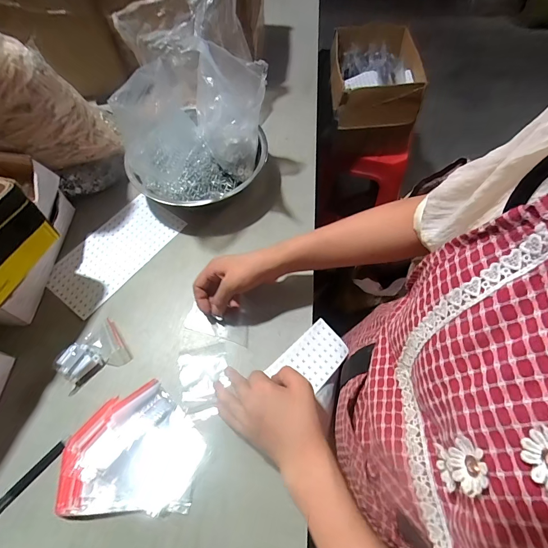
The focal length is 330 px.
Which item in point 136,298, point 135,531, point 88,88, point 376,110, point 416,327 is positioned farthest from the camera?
point 376,110

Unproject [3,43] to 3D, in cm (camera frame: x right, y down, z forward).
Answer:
(-35.0, -29.8, 42.8)

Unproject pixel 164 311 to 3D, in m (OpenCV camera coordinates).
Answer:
(-0.173, 0.059, 0.523)

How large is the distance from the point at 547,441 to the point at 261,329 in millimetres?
373

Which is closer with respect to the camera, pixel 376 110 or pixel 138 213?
pixel 138 213

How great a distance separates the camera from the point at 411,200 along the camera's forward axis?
0.433 metres

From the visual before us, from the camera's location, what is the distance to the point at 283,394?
36.5 cm

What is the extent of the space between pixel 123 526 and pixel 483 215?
502 mm

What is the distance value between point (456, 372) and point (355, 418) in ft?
0.596

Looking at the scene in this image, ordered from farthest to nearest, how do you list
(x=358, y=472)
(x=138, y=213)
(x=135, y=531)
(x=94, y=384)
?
(x=138, y=213), (x=94, y=384), (x=135, y=531), (x=358, y=472)

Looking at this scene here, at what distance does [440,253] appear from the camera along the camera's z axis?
0.245 meters

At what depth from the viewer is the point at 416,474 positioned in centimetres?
23.8

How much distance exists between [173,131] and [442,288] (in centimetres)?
49.7

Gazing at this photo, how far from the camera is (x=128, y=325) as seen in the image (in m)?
0.509

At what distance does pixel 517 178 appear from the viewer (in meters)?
0.247

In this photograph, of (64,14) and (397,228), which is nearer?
(397,228)

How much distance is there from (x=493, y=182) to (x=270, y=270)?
269mm

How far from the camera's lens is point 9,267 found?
42.0cm

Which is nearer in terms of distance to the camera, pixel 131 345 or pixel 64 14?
pixel 131 345

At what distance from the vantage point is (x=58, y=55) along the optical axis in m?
0.752

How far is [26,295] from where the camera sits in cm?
49.2

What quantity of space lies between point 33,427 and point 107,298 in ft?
0.644

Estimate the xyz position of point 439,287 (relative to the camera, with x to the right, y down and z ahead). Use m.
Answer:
(0.116, 0.010, 0.232)
